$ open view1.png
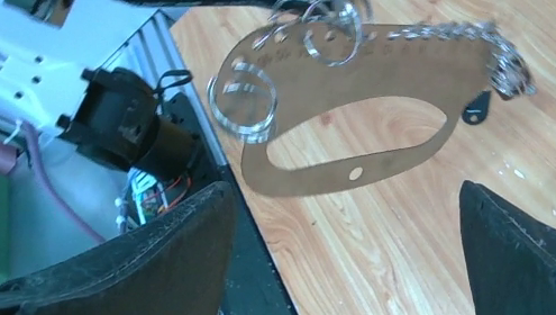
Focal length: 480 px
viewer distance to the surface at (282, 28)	15.9 cm
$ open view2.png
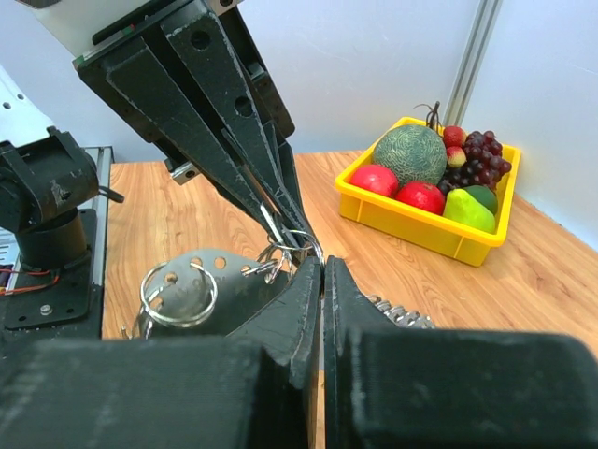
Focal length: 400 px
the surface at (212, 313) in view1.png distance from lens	13.1 cm
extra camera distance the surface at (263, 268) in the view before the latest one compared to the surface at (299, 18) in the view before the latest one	29.0 cm
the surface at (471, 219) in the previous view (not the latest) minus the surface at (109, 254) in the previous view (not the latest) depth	3.2 cm
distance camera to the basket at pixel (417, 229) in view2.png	55.7 cm
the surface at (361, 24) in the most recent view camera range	73.5 cm
